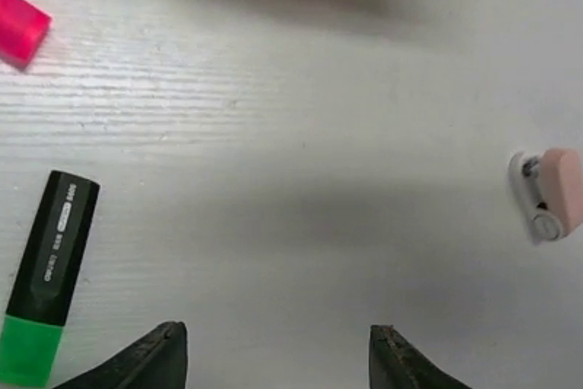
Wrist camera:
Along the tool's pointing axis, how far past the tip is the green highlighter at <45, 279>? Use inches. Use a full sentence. Along the gripper's pointing direction, the green highlighter at <45, 279> lies ahead of the fingertips by 3.4 in.
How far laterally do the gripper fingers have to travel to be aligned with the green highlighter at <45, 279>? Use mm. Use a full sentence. Compared with the fingertips, the green highlighter at <45, 279> sits off to the side by 115 mm left.
